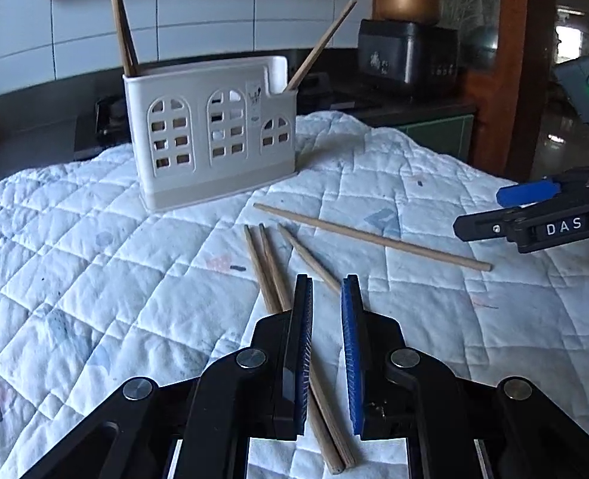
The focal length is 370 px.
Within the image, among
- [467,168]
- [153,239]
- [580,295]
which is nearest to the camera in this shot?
[580,295]

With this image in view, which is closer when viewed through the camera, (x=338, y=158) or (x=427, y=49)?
(x=338, y=158)

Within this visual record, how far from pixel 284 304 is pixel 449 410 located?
0.641ft

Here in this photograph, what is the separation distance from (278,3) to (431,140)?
0.696 metres

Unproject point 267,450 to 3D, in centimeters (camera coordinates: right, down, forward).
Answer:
(-1.5, 10.8, 16.5)

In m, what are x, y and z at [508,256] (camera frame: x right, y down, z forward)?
(0.195, 0.020, 0.297)

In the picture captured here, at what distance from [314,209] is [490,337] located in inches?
8.71

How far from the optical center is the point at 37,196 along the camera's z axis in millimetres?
409

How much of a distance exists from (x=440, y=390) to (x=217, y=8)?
1.211 meters

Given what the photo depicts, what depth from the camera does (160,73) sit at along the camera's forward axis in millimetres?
352

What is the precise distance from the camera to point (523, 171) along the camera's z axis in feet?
3.729

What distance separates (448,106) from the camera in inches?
37.40

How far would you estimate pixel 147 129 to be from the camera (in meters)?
0.333

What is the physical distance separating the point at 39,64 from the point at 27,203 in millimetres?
703

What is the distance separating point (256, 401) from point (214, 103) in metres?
0.332

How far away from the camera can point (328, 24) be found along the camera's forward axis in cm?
119.6

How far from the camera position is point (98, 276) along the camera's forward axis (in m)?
0.281

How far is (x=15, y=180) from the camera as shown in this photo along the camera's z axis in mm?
455

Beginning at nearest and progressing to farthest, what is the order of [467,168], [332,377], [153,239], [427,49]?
[332,377] < [153,239] < [467,168] < [427,49]

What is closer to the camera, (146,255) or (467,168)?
(146,255)

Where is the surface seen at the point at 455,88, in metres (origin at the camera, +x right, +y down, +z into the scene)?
(0.538, -0.499, 1.079)

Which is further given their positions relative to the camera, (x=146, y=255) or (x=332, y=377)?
(x=146, y=255)

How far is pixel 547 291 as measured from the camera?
0.252 metres
